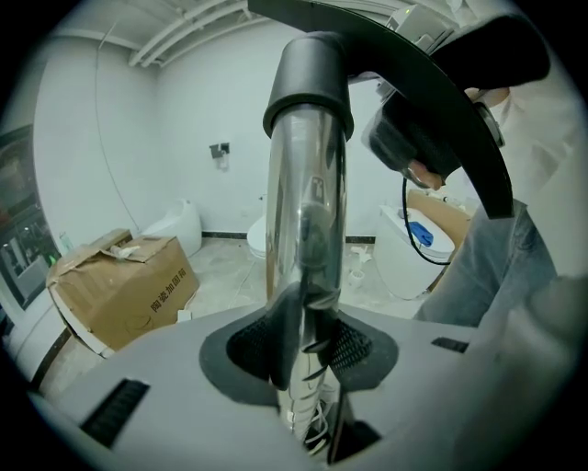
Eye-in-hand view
depth at the chrome vacuum wand at pixel (308, 212): 7.1 cm
relative depth the surface at (232, 178) wrt the surface at (378, 234): 21.2 cm
the surface at (185, 164) distance from viewpoint: 125.9 cm
depth reading for the surface at (410, 258): 67.8 cm
distance between the surface at (185, 164) and the surface at (225, 230): 94.5 cm
the surface at (365, 155) camera range: 113.5 cm
Distance (the surface at (378, 234), the chrome vacuum wand at pixel (308, 212)): 127.6 cm
